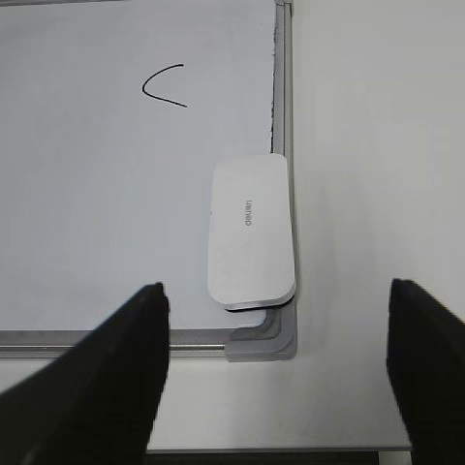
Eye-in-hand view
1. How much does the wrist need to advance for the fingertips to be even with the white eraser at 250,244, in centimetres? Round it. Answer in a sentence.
Depth-wise, along the approach, the white eraser at 250,244 lies in front of the fingers by 19 centimetres.
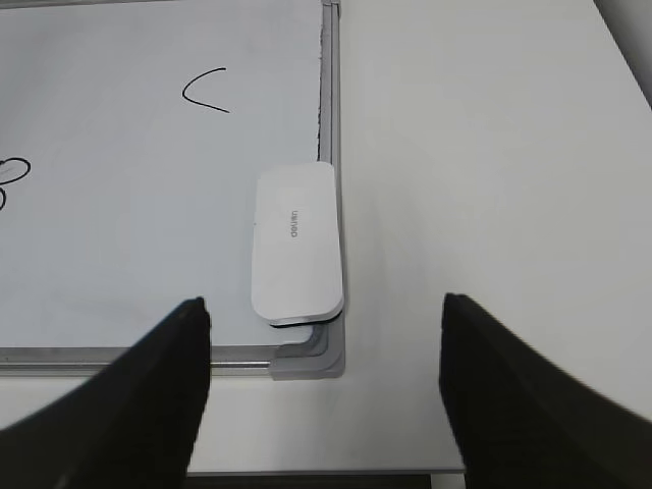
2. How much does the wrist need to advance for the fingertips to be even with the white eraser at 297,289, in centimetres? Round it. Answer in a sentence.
Depth-wise, along the approach, the white eraser at 297,289 lies in front of the fingers by 17 centimetres.
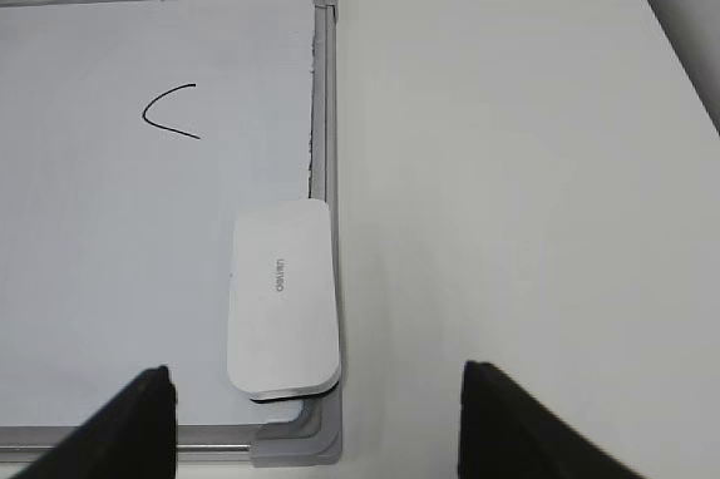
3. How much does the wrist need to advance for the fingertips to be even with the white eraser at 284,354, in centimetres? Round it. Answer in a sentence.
Depth-wise, along the approach, the white eraser at 284,354 lies in front of the fingers by 17 centimetres.
